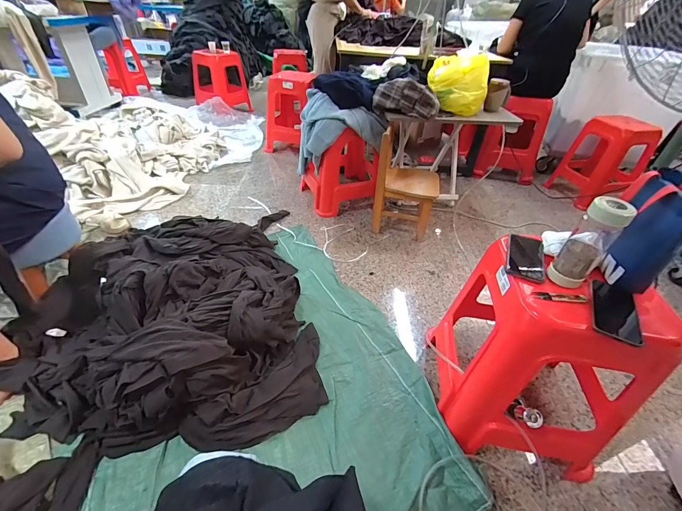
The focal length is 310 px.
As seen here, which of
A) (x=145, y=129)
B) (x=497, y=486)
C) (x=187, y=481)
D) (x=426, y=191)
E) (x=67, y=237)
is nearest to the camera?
(x=187, y=481)

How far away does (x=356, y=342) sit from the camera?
1095 mm

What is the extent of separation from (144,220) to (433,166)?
167.5cm

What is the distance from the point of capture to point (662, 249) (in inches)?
22.24

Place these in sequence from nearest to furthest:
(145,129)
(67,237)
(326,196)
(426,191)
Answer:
(67,237) → (426,191) → (326,196) → (145,129)

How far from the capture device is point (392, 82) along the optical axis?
133.7cm

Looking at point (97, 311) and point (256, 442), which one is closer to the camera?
point (256, 442)

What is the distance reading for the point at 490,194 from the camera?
6.449 feet

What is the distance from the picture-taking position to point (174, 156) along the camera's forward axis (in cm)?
189.9

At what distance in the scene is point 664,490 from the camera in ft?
2.668

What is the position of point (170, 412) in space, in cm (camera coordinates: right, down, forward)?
(-45.3, 41.7, 82.9)

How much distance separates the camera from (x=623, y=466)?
862 millimetres

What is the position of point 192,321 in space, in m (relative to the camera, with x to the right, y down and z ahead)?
(-0.410, 0.183, 0.860)

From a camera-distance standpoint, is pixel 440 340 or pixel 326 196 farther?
pixel 326 196

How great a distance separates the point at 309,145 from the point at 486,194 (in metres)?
1.173

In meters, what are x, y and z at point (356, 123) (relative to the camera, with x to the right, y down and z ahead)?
(0.070, -0.600, 1.418)

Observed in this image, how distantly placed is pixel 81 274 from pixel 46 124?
97.4 cm

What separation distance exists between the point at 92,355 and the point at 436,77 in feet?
5.547

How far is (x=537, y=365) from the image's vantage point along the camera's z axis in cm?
66.2

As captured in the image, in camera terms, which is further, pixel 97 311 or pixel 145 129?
pixel 145 129

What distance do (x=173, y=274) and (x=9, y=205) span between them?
43.6 centimetres

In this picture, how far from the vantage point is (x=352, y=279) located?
1.329 m

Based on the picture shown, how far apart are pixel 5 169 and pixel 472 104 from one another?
1.630 metres
